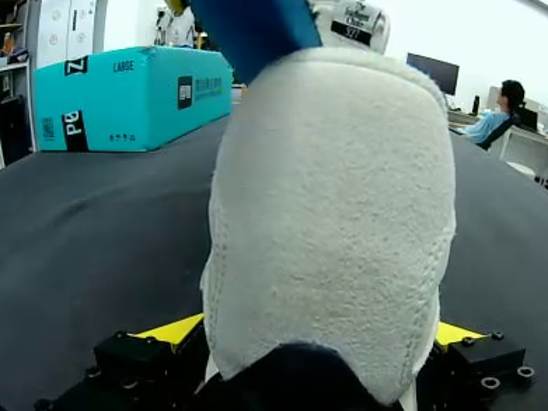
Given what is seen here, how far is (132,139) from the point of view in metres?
0.40

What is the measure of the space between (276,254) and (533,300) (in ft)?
0.66

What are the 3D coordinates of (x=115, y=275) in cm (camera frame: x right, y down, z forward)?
(-10.2, 4.4, 16.6)

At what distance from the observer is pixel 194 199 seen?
10.59 inches

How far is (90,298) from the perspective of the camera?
145mm

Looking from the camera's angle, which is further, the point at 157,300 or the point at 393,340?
the point at 157,300

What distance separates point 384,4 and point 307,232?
338.9cm

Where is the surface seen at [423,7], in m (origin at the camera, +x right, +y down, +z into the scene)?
(1.533, -2.158, 2.361)

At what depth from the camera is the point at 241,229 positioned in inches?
2.57

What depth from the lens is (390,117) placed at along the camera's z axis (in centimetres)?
6.0

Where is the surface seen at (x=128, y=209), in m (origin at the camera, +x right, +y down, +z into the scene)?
(-0.133, 0.004, 0.246)

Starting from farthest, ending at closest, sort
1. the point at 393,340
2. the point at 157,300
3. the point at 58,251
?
the point at 58,251
the point at 157,300
the point at 393,340

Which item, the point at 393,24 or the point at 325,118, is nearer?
the point at 325,118

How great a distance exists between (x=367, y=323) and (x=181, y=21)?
3787 millimetres

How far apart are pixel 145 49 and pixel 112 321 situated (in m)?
0.35

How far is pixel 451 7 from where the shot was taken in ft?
7.47

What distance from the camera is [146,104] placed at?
0.38 m

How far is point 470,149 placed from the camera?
0.59 metres

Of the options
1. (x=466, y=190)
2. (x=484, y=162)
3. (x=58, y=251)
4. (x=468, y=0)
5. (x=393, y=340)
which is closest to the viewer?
(x=393, y=340)

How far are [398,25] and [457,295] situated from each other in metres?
3.28

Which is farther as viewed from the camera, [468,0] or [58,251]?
[468,0]

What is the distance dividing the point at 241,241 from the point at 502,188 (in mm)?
448

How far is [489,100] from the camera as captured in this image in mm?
2518
